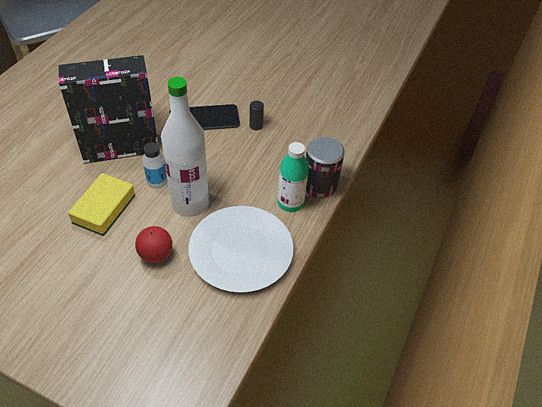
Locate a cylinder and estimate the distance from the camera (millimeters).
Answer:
(256, 115), 1218 millimeters

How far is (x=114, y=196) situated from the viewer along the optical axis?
3.501 feet

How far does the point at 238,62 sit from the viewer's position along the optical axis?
4.639 ft

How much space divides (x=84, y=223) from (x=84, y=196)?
2.25 inches

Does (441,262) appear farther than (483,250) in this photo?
Yes

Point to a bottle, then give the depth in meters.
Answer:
(184, 154), 0.952 meters

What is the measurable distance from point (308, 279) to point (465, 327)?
1.166 meters

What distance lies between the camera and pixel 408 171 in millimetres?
2215

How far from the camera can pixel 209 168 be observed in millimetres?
1173

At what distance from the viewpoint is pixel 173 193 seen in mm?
1046

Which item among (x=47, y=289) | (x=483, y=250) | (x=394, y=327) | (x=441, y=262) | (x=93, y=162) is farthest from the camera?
(x=394, y=327)

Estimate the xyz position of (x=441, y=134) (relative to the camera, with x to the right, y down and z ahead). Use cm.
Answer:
(73.4, -29.6, 236.2)

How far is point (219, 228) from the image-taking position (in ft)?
3.491

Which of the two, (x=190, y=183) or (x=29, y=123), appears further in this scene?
(x=29, y=123)

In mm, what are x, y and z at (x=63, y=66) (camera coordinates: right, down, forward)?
(-391, -257, 1032)

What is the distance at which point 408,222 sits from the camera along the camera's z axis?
204.6 cm

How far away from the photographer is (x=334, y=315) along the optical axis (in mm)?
1789

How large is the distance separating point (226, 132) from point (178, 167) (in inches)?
11.48

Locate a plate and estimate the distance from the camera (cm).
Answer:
(240,249), 103.9 cm

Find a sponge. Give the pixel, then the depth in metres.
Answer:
(101, 204), 1.053 metres

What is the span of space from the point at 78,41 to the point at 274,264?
0.854 metres
